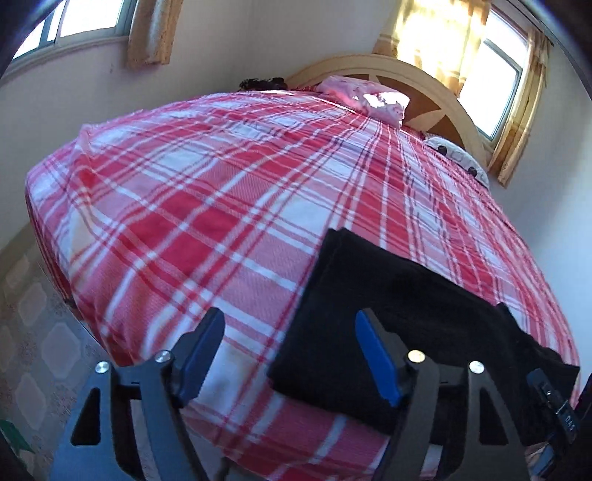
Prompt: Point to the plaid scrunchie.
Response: I don't see a plaid scrunchie.

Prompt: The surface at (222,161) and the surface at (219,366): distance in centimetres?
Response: Roughly 21.9 cm

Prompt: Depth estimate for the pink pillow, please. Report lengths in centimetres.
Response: Roughly 99.8 cm

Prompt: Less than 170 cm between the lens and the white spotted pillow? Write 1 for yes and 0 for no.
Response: 1

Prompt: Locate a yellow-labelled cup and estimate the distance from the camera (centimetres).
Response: No yellow-labelled cup in view, so I can't say.

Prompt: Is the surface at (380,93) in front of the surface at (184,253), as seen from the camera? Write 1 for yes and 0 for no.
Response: 0

